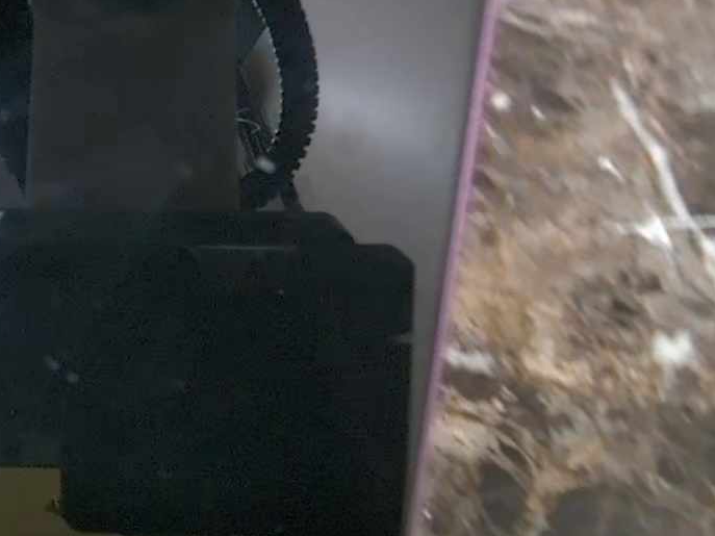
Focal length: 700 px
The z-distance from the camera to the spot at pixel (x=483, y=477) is 0.192 m.
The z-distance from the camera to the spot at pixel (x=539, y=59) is 0.206 m.
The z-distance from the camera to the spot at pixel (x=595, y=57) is 0.208 m.
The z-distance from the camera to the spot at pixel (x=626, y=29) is 0.210 m.
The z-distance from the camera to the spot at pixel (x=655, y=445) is 0.199 m.
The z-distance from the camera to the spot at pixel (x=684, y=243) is 0.205 m.
